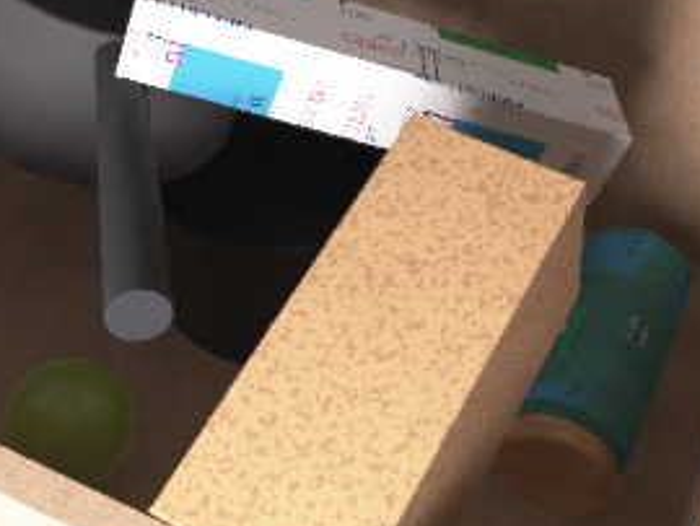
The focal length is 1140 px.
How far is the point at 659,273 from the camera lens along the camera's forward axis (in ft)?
1.94

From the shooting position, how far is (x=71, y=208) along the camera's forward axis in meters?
0.71

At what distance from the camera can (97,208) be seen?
2.316 ft

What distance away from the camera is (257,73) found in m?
0.46

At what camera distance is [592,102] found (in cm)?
50.2
